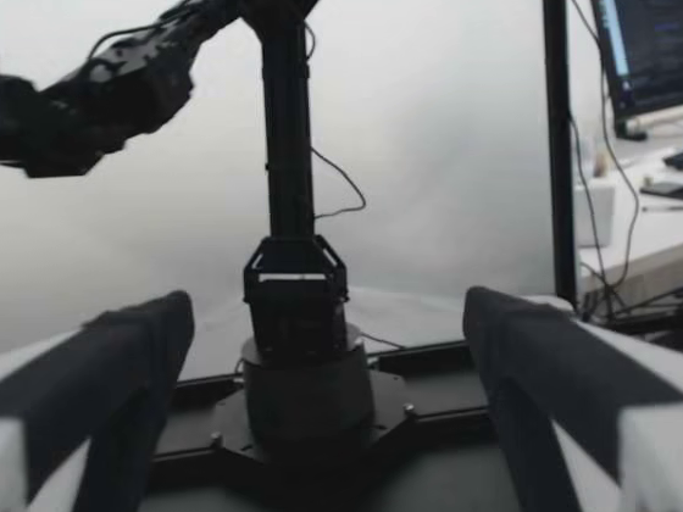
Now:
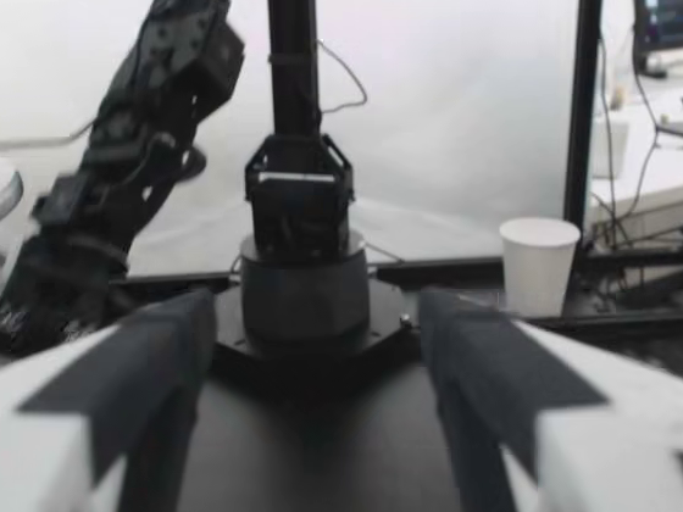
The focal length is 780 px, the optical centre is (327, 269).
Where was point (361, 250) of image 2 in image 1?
[359, 345]
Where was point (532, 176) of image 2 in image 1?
[522, 252]
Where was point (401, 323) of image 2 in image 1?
[406, 413]
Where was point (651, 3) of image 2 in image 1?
[622, 71]
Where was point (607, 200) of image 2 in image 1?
[598, 269]
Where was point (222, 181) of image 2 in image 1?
[223, 281]
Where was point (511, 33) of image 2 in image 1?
[485, 119]
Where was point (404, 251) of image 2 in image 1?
[403, 338]
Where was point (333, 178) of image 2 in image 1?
[327, 277]
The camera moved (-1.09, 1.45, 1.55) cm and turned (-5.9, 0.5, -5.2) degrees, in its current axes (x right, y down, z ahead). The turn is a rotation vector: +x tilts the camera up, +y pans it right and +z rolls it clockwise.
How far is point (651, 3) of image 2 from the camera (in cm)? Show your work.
Match in image 1: (622, 71)
Lens distortion: small
Corrected for the turn = (622, 71) rotated by (5.9, -0.5, 5.2) degrees = (644, 12)
Disparity in y = 12 - 3 = 9 px, too small to triangulate
Estimated depth ~ 139.1 cm
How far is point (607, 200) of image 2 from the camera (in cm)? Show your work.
Match in image 1: (598, 269)
Lens distortion: small
Corrected for the turn = (598, 269) rotated by (5.9, -0.5, 5.2) degrees = (594, 213)
Disparity in x = 594 - 607 = -13 px
Pixels from centre = 594 - 327 = 267 px
Depth = (focal length * move right - pixels from centre * move ahead) / disparity = (780 * (-1.09) - 267 * 1.55) / (-13) = (-850.2 - 413.85) / (-13) = -1264.05 / (-13) = 97.2 cm
